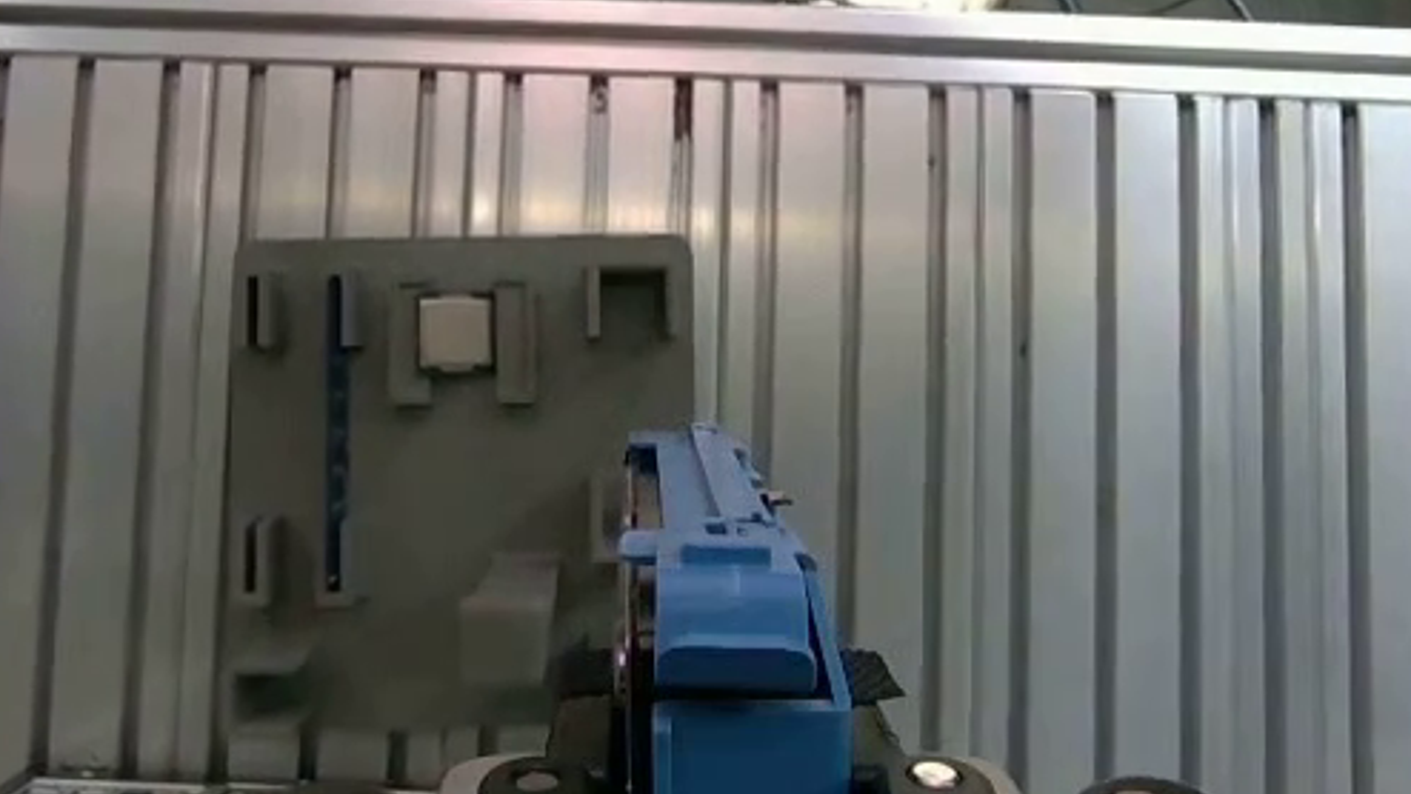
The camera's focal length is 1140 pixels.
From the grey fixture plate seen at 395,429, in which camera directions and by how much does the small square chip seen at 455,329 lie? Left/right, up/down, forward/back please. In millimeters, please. 28 mm to the right, 45 mm up, 4 mm back
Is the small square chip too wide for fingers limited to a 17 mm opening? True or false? true
